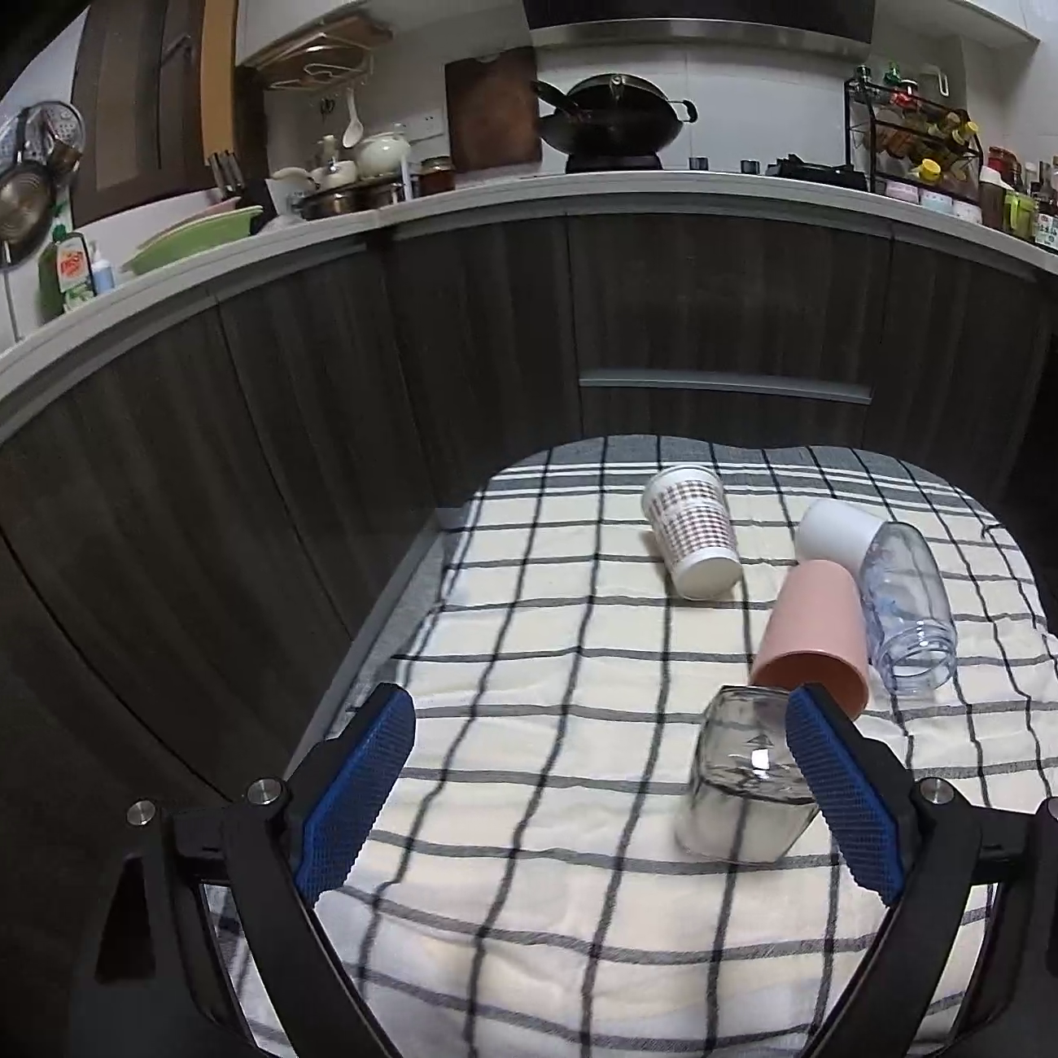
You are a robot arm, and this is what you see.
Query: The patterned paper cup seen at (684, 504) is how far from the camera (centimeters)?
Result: 38.5 centimeters.
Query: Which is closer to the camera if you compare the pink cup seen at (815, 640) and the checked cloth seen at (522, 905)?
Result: The checked cloth.
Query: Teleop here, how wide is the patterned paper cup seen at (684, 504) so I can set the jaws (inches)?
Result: 2.3 inches.
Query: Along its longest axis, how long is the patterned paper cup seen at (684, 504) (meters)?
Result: 0.111 meters.
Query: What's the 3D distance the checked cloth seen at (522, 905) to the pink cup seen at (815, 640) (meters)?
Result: 0.215 meters.
